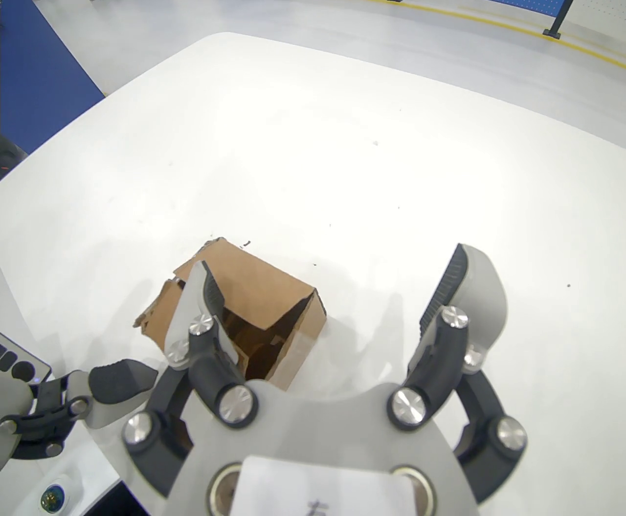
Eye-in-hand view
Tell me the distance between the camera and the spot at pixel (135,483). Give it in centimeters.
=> 15.3 cm
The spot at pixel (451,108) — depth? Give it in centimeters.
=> 33.7 cm
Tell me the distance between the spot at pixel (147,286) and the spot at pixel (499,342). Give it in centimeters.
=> 33.0 cm
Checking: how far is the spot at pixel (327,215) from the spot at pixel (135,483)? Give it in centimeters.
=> 28.2 cm
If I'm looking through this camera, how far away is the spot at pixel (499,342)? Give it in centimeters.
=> 19.1 cm
